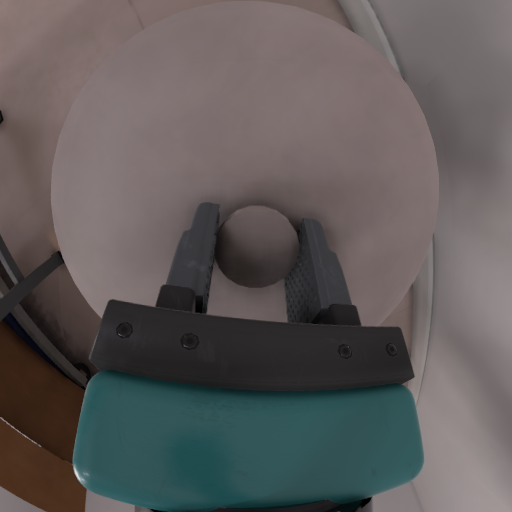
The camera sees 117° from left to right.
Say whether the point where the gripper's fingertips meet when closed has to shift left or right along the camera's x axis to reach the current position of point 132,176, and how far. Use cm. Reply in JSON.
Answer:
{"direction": "left", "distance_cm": 6.9}

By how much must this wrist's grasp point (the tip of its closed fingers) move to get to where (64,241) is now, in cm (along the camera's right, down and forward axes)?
(-13.5, -0.1, 1.1)

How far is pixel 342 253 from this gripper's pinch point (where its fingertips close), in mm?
60

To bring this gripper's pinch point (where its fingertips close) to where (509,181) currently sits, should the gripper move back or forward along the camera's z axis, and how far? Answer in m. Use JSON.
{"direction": "forward", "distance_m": 0.108}

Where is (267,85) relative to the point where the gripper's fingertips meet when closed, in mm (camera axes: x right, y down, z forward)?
(7, -81, -20)

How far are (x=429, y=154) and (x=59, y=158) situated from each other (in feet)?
0.82

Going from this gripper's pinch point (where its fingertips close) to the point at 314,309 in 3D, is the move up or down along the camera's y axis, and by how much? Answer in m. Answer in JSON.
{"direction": "down", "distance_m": 0.029}

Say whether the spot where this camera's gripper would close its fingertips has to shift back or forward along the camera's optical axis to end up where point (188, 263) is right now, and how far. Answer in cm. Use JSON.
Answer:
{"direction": "back", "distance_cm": 4.6}

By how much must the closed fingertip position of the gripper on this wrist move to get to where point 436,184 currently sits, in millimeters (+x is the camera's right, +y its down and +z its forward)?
(135, -44, 18)

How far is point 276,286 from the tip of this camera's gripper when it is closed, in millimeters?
41

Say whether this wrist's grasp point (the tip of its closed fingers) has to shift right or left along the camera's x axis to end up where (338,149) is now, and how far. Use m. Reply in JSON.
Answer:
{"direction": "right", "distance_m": 0.046}

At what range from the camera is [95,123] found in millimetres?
113

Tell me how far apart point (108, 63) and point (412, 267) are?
256 mm

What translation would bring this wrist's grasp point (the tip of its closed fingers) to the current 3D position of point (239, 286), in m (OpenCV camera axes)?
(-0.010, 0.028, 0.025)

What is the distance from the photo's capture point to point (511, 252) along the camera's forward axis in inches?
10.91

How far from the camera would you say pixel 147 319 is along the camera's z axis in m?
0.06

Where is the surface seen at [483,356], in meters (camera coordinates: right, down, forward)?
(0.557, 0.246, 0.401)

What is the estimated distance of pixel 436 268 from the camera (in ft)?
1.84

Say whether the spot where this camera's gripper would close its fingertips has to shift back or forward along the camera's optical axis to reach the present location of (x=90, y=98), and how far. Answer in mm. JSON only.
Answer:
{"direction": "back", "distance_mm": 24}

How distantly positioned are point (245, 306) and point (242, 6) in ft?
0.63
